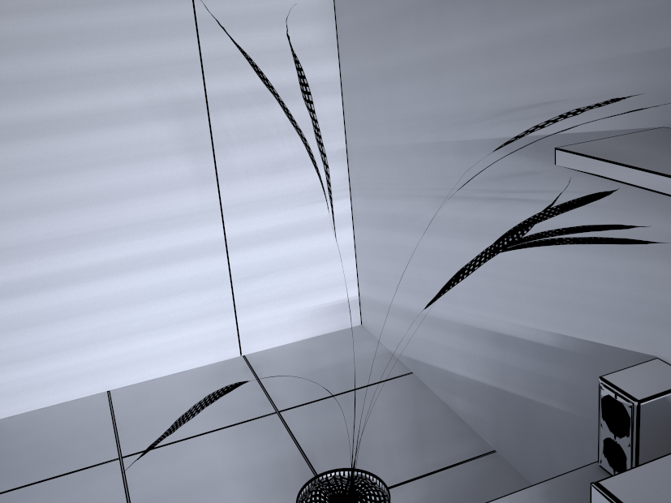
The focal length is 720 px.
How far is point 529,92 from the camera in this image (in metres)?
1.90

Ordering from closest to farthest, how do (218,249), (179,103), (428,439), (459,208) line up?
(459,208) < (428,439) < (179,103) < (218,249)

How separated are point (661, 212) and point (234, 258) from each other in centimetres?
198

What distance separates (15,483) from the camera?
2.58 metres

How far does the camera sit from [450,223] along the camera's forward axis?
8.09ft

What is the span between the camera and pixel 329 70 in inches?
121

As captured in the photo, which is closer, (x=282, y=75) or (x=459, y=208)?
(x=459, y=208)

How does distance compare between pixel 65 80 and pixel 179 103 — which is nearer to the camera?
pixel 65 80

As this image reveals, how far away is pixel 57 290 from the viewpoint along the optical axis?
9.58 ft

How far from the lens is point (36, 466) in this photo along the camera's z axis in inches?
105

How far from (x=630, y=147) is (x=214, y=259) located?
2.09 meters

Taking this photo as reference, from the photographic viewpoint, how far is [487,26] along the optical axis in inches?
79.1

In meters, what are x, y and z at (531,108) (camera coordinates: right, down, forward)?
(0.53, -0.39, 1.91)

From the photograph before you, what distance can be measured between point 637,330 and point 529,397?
59cm

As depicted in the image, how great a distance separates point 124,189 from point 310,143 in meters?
0.82

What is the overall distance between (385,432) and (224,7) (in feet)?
5.81

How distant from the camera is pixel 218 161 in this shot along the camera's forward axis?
3.01 m

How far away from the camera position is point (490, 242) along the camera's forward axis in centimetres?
226

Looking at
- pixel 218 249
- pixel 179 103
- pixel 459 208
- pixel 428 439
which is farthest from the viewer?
pixel 218 249

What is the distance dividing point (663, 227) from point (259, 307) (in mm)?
2034

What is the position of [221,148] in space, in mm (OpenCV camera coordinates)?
(-482, -435, 3000)

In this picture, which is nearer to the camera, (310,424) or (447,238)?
(447,238)

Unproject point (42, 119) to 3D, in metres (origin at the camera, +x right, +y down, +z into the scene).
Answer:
(-1.13, -0.51, 2.70)
